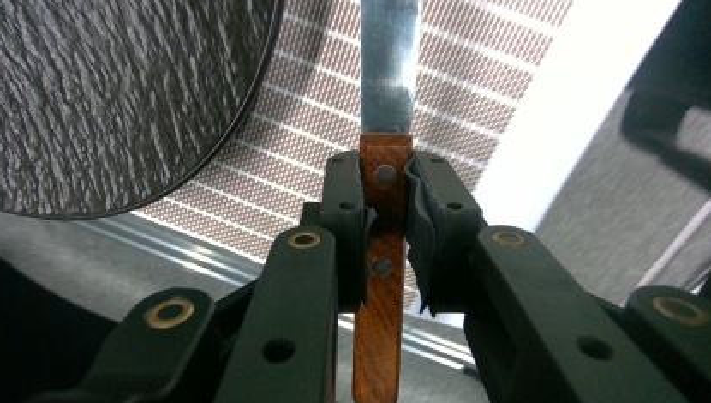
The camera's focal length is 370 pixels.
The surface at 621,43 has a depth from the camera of 124 mm.
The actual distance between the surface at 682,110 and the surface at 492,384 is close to 128 mm.
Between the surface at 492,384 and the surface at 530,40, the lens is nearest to the surface at 492,384.
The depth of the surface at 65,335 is 201 mm.
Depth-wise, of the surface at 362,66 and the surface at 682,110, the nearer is the surface at 362,66.
